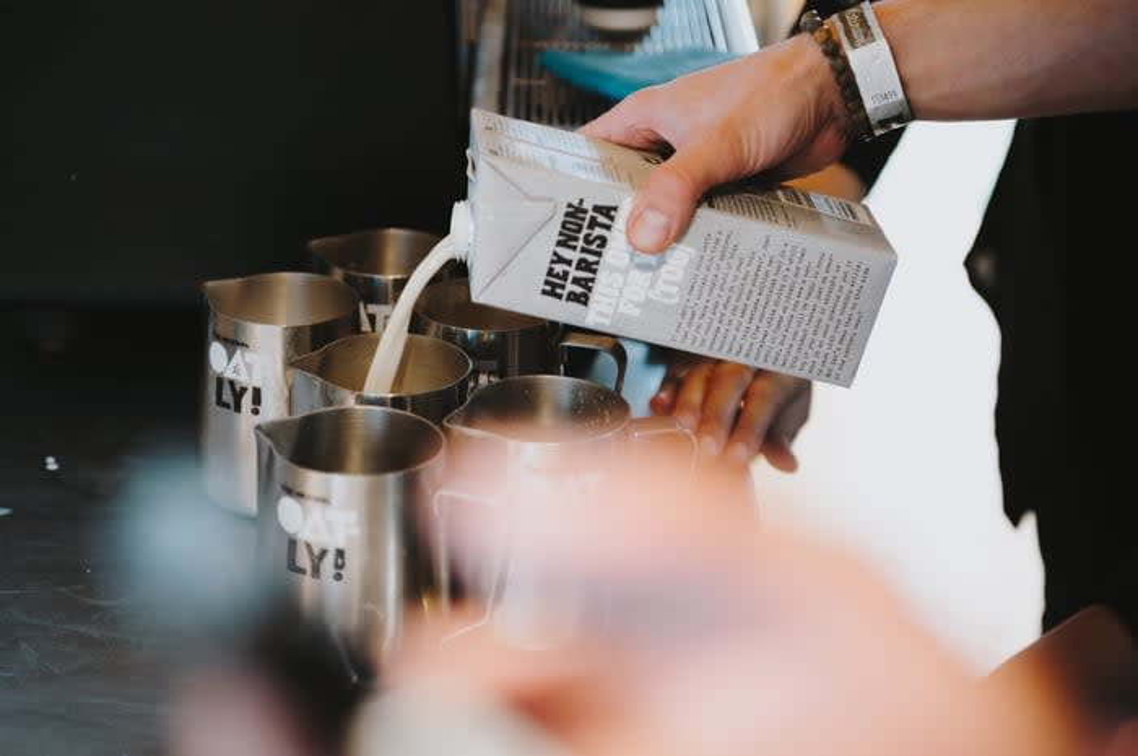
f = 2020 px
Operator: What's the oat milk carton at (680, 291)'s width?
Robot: ~8.2 cm
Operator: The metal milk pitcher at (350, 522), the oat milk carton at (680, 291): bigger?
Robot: The oat milk carton
